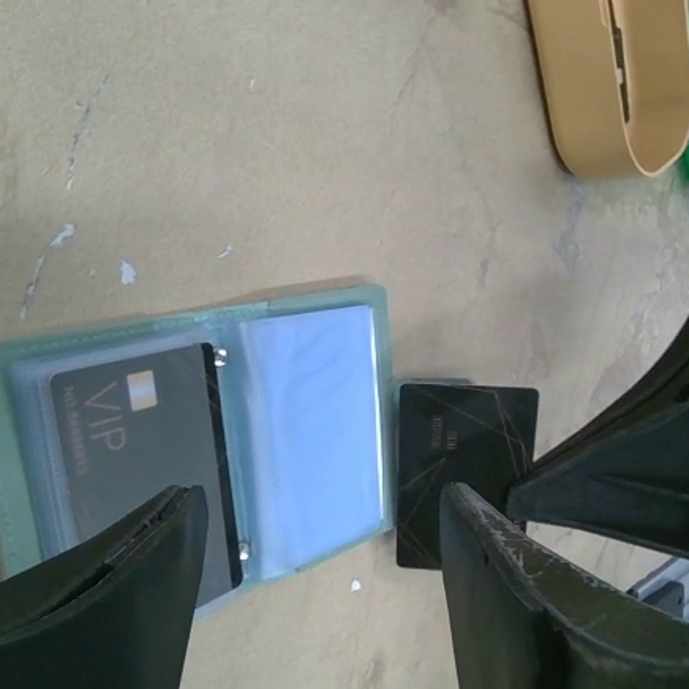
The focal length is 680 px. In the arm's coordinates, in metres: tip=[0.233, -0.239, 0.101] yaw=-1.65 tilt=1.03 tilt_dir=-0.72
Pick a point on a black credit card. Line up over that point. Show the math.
Black credit card: at (135, 403)
Where the gripper would land: (147, 456)
Error right in the picture: about -0.004 m
Error up in the picture: about 0.016 m
Picture right, in the arm's axes = (cos(yaw), sin(yaw)) = (cos(-1.65), sin(-1.65)) = (-0.079, -0.997)
Picture up, in the arm's axes = (-sin(yaw), cos(yaw)) = (0.997, -0.079)
Move = error right * picture right + error up * picture up = -0.004 * (-0.079, -0.997) + 0.016 * (0.997, -0.079) = (0.016, 0.003) m
New position = tip + move = (0.233, -0.239) + (0.016, 0.003) = (0.249, -0.236) m
Length of the move = sqrt(0.016^2 + 0.003^2) = 0.016 m
Already lined up (within 0.02 m)? 0.016 < 0.02, so yes
